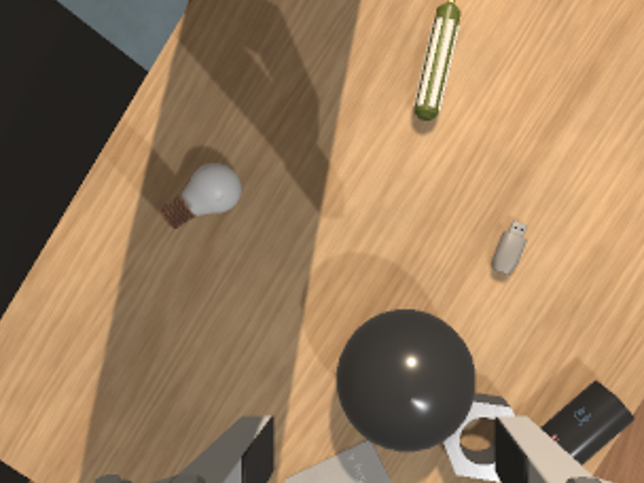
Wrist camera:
sensor-to-nut at [481, 456] distance: 25.5 centimetres.
sensor-to-point [496, 1] distance: 27.2 centimetres.
sensor-to-point [397, 172] distance: 27.6 centimetres.
sensor-to-plug at [509, 248] distance: 25.7 centimetres.
sensor-to-screwdriver at [443, 37] distance: 26.2 centimetres.
